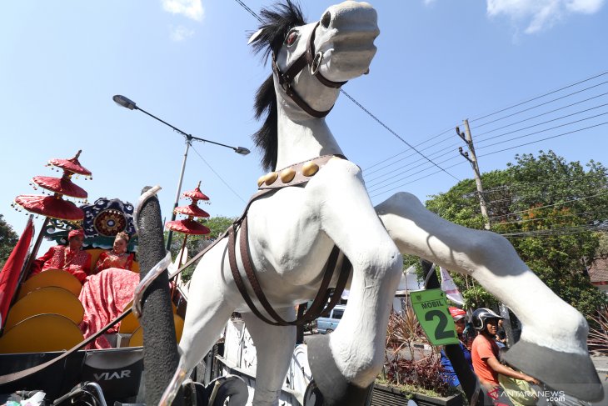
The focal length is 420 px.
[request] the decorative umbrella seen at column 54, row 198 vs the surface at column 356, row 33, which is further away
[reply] the decorative umbrella seen at column 54, row 198
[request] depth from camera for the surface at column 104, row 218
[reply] 22.4 feet
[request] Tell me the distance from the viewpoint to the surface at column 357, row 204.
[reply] 6.4 feet
